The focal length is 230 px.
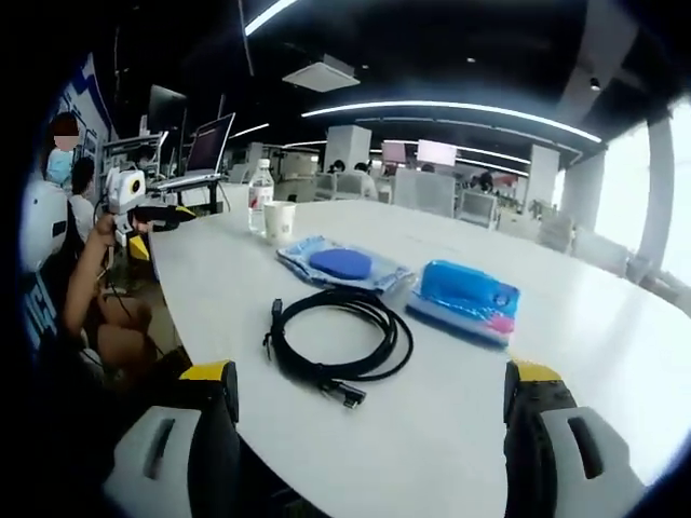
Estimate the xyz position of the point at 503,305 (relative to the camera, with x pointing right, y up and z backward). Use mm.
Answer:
(152, -49, -224)

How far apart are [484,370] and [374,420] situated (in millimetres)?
118

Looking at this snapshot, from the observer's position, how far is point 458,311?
239 millimetres

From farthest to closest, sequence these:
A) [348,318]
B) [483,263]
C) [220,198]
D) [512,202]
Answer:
1. [512,202]
2. [220,198]
3. [483,263]
4. [348,318]

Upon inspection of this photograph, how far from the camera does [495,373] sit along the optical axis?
0.586ft

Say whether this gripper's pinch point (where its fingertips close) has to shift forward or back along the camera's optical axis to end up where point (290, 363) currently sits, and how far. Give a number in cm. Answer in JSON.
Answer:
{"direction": "forward", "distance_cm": 3.7}

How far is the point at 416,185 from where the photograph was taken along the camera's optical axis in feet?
5.195

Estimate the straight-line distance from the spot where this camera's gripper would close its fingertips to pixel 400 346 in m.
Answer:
0.092

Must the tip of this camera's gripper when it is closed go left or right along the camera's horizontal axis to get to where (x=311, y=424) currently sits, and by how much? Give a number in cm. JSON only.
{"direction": "left", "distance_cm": 5.0}

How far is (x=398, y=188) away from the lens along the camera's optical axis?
1.596 meters

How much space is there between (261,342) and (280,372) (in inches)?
1.71

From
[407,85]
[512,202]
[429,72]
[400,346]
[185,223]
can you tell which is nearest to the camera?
[400,346]

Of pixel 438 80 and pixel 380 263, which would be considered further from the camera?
pixel 438 80

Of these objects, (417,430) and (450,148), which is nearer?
(417,430)

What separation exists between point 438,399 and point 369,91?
479.2cm

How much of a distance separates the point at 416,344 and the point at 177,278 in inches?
13.73

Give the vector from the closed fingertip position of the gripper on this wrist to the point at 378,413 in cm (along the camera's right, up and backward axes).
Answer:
(-0.4, -5.4, -1.2)

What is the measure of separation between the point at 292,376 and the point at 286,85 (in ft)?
15.787

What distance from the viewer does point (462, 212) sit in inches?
101.11

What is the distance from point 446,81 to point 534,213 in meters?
2.539

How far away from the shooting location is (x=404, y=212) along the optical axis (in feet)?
3.534

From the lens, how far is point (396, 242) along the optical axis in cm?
55.8

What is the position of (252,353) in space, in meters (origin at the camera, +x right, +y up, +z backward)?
(-0.105, -0.082, -0.176)

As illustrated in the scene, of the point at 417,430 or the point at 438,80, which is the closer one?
the point at 417,430

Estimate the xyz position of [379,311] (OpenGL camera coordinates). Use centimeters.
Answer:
(1.3, -5.7, -26.7)

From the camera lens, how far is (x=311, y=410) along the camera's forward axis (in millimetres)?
135

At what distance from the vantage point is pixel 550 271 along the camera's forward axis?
506 mm
